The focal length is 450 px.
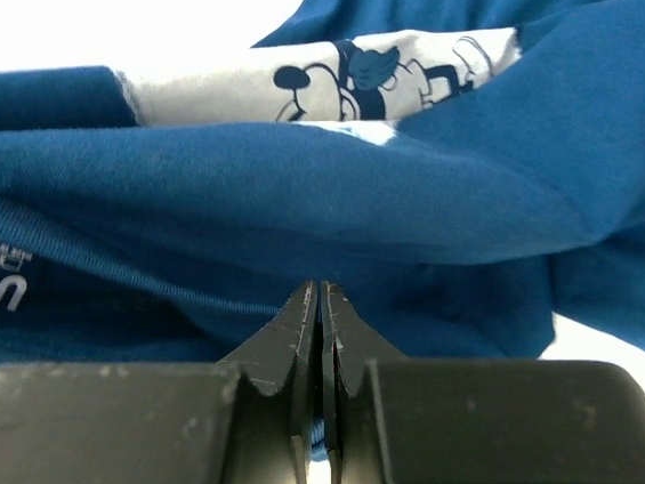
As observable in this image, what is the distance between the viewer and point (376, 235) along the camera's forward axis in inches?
5.88

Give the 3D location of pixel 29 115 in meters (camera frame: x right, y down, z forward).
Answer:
(-0.092, -0.040, 0.138)

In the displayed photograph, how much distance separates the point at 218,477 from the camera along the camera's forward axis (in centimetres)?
3.2

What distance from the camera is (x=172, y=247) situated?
140 mm

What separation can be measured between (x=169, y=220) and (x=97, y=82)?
5.6cm

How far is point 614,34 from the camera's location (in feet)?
0.59

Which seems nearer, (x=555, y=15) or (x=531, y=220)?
(x=531, y=220)

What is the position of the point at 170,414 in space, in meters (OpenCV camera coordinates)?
(-0.011, 0.012, 0.032)

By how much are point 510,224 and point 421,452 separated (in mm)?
147

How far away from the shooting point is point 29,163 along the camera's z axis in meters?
0.12

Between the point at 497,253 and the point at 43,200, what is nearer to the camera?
the point at 43,200

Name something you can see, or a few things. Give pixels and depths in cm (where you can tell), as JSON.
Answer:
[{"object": "pale printed label", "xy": [335, 77]}, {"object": "t-shirt", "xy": [300, 185], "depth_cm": 13.8}]

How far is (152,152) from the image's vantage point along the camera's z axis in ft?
0.42

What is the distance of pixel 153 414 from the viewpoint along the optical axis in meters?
0.03

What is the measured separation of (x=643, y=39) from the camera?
17.2 cm

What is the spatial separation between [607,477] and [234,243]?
0.13 m

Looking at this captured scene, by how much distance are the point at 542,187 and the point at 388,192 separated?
2.79 inches

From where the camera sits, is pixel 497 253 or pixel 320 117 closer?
pixel 497 253
